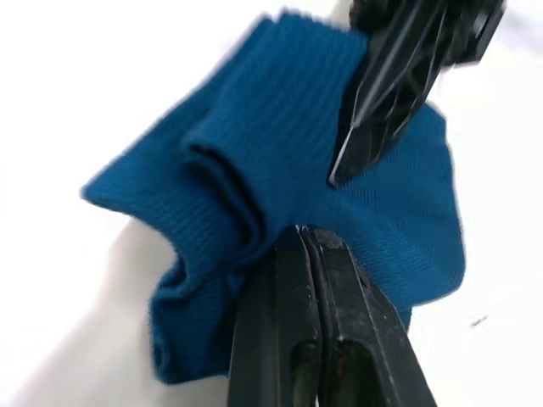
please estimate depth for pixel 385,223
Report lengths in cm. 10.9 cm.
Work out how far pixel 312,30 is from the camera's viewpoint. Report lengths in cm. 9.1 cm.
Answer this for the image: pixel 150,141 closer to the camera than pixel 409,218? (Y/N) Y.
